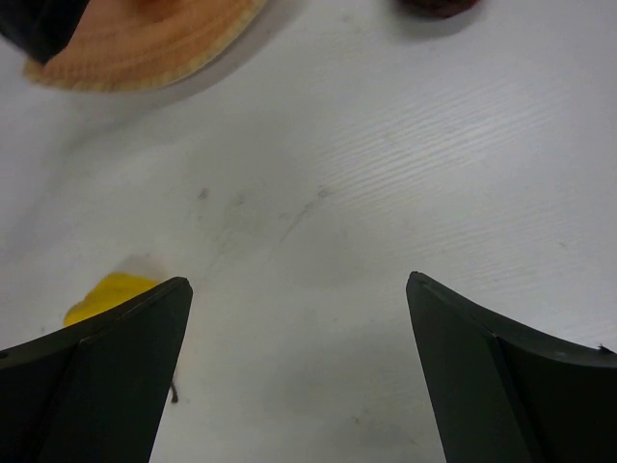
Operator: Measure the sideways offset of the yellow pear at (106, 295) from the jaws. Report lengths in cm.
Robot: About 15.1 cm left, I think.
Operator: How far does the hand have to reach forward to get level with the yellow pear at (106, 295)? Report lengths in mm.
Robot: 70 mm from the fingertips.
